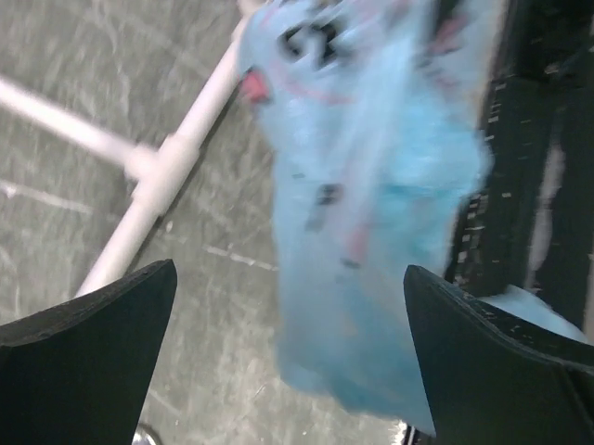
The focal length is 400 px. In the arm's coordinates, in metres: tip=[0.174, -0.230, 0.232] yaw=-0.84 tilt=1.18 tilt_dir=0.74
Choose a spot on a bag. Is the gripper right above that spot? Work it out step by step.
Bag: at (318, 59)
Where the gripper would land: (303, 314)
Gap right in the picture ~ 0.010 m
Gap up in the picture ~ 0.067 m
Picture right, in the arm's axes = (cos(yaw), sin(yaw)) = (cos(-0.84), sin(-0.84)) = (0.667, -0.745)
Picture up, in the arm's axes = (-sin(yaw), cos(yaw)) = (0.745, 0.667)
Move = gap right * picture right + gap up * picture up = 0.010 * (0.667, -0.745) + 0.067 * (0.745, 0.667) = (0.057, 0.037) m
Target = tip + move = (0.174, -0.230) + (0.057, 0.037) = (0.231, -0.193) m
Length of the move = sqrt(0.057**2 + 0.037**2) = 0.068 m
Lined up (within 0.02 m)? 0.068 >= 0.02, so no
